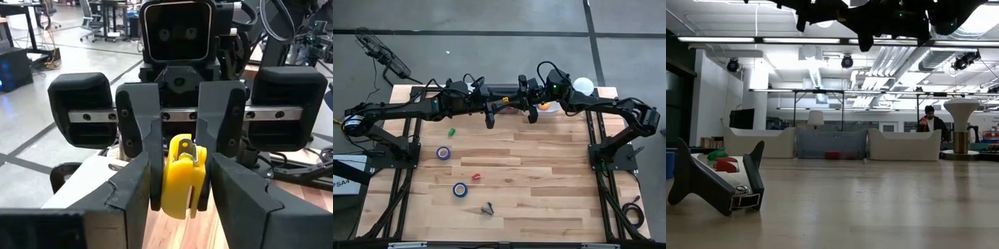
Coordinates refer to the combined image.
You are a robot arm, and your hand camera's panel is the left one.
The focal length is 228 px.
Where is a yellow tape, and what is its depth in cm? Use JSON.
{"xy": [181, 175], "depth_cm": 9.4}
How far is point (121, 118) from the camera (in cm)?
15.8
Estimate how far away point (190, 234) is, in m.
0.451
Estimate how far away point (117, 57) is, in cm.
484.1
